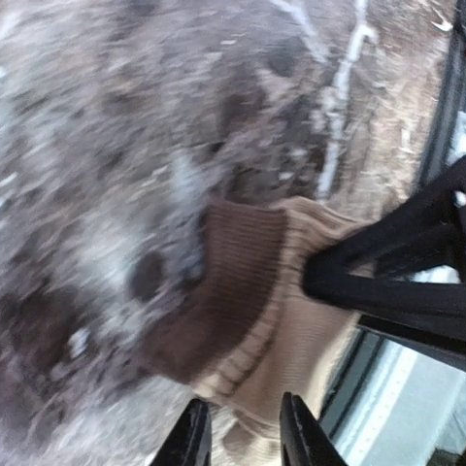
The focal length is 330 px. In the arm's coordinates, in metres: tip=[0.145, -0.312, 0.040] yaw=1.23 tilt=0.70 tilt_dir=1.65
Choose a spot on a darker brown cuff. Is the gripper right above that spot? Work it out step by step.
Darker brown cuff: pixel (251, 311)
Where the gripper would land: (210, 380)
Error right in the picture ~ 0.018 m
Error up in the picture ~ 0.022 m
Picture right, in the arm's axes = (cos(yaw), sin(yaw)) = (cos(1.23), sin(1.23)) = (0.334, 0.942)
Picture up, in the arm's axes = (-sin(yaw), cos(yaw)) = (-0.942, 0.334)
Move = error right * picture right + error up * picture up = 0.018 * (0.334, 0.942) + 0.022 * (-0.942, 0.334) = (-0.015, 0.024) m
Target = tip + move = (0.145, -0.312) + (-0.015, 0.024) = (0.130, -0.288) m
Distance to move = sqrt((-0.015)**2 + 0.024**2) = 0.028 m
Lined up (within 0.02 m)? 0.028 >= 0.02, so no
